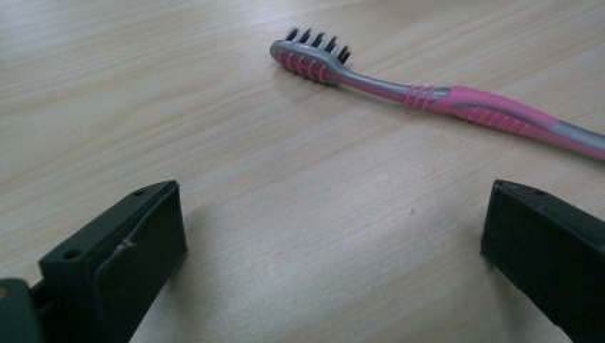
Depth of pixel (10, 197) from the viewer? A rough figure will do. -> 0.10 m
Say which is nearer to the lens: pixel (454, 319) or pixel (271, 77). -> pixel (454, 319)
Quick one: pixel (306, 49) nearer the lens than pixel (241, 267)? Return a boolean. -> false
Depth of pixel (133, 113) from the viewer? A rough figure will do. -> 0.12 m
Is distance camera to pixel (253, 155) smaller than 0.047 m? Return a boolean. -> false
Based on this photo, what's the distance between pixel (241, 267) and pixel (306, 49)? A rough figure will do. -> 0.08 m
